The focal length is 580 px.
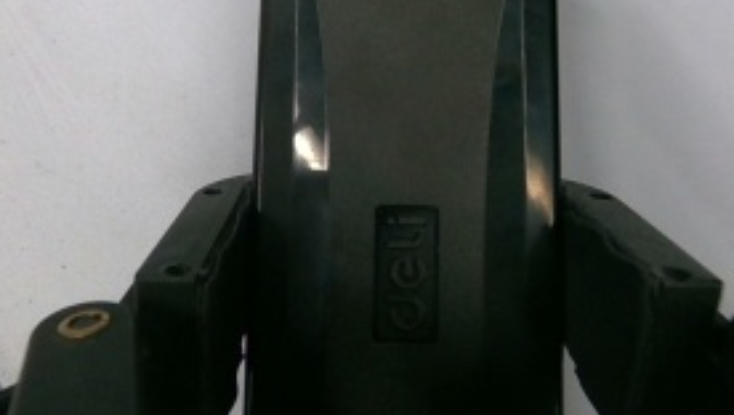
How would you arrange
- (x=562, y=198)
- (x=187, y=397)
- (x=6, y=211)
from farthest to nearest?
(x=6, y=211), (x=562, y=198), (x=187, y=397)

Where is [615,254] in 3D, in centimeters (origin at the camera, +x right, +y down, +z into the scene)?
(2.9, 0.5, 7.0)

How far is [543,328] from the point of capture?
0.079 m

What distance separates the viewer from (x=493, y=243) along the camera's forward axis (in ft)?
0.263

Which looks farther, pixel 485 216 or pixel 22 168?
pixel 22 168

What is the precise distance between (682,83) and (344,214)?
0.089 m

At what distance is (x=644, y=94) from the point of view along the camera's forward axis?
12.5 cm

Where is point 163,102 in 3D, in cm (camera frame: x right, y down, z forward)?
(-4.3, -2.2, 12.0)

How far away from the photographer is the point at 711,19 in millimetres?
126

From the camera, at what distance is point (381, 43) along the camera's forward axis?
0.082m

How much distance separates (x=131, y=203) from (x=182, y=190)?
11 millimetres

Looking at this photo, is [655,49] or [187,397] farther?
[655,49]

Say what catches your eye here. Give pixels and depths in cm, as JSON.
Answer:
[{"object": "black oblong plastic whiteboard eraser", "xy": [405, 163], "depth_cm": 8.0}]

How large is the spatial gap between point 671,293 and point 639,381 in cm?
1.1

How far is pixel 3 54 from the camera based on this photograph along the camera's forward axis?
11.9 cm

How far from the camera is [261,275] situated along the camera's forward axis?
0.258 feet

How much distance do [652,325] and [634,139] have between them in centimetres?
7.1

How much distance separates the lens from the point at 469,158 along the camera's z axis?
8.1cm
